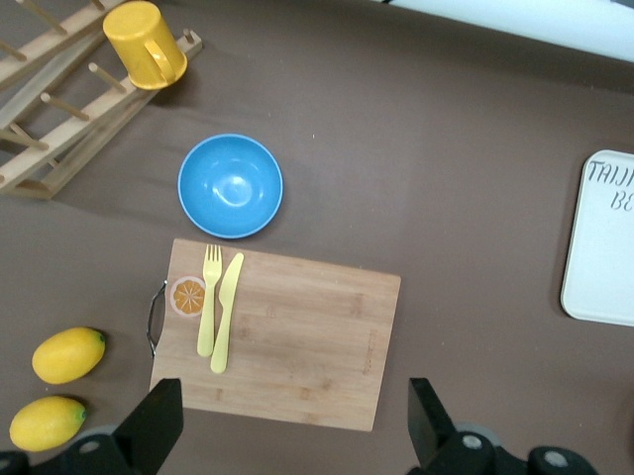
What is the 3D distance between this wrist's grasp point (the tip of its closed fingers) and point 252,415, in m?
0.442

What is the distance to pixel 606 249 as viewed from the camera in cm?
59.9

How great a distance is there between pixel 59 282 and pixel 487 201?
0.632 meters

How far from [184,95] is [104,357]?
38.9 cm

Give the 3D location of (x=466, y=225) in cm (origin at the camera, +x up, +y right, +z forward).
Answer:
(2.5, 22.1, 58.0)

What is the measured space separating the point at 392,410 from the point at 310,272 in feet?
0.818

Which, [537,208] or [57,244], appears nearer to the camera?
[57,244]

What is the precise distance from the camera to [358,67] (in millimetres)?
555

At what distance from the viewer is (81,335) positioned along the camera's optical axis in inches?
19.86

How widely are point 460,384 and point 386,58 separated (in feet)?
1.653

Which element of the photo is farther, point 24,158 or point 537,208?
point 537,208

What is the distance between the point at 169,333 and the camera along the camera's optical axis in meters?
0.537

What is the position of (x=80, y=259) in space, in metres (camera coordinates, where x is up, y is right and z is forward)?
(-0.026, -0.336, 0.534)

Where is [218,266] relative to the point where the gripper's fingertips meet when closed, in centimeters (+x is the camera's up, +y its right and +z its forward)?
(2.7, -13.1, 36.9)

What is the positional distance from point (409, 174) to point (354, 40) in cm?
21.0

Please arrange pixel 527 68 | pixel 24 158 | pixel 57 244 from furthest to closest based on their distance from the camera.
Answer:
1. pixel 527 68
2. pixel 57 244
3. pixel 24 158

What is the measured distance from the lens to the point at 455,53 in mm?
566

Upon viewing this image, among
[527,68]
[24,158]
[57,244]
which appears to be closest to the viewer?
[24,158]

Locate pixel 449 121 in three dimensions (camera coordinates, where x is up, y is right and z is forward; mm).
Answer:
(180, 192, 570)

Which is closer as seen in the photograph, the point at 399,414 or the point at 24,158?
the point at 24,158

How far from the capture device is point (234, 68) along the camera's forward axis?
0.539 meters

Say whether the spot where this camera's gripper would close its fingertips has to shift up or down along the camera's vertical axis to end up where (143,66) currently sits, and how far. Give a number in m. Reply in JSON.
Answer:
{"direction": "up", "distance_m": 0.264}

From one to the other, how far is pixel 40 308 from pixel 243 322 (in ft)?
0.931

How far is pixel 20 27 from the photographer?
0.511m

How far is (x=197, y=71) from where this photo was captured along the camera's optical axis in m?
0.535

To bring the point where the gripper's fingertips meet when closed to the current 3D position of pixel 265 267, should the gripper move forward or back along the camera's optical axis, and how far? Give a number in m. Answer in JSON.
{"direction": "forward", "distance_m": 0.380}

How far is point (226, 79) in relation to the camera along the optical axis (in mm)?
539
